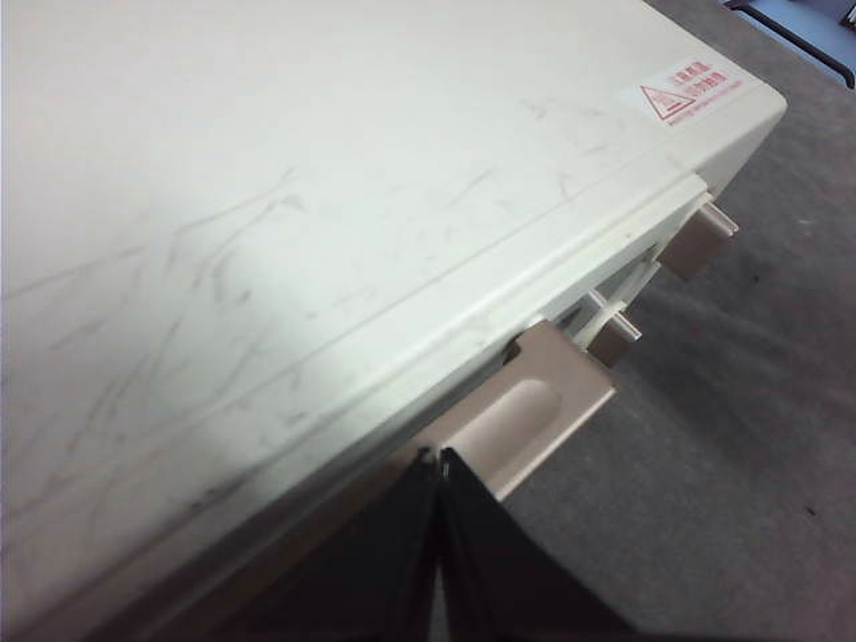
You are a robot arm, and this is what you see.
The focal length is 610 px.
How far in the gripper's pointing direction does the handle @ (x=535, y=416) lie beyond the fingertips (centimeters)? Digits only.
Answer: 1.9
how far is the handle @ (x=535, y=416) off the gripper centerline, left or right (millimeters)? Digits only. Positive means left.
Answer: -22
